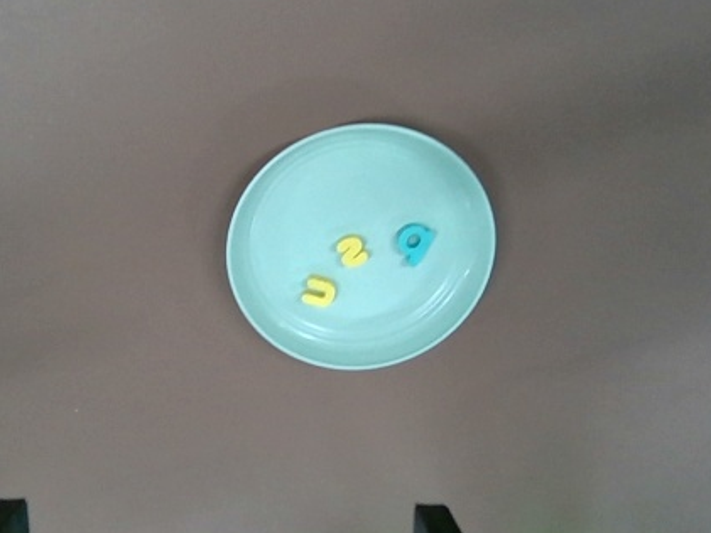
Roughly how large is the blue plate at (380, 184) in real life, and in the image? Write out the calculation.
Actual size ≈ 19.6 cm
Opposite edges: (227, 246), (493, 246)
Size in pixels = 493 − 227 = 266 px
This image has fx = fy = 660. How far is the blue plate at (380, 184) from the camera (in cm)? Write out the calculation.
Distance from the camera = focal length × actual size ÷ size in pixels = 660 × 19.6 ÷ 266 = 48.6 cm
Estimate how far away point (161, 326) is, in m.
0.540
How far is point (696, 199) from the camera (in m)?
0.484
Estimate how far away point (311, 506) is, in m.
0.628
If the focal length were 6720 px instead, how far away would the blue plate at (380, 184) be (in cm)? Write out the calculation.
Distance from the camera = focal length × actual size ÷ size in pixels = 6720 × 19.6 ÷ 266 = 495.2 cm
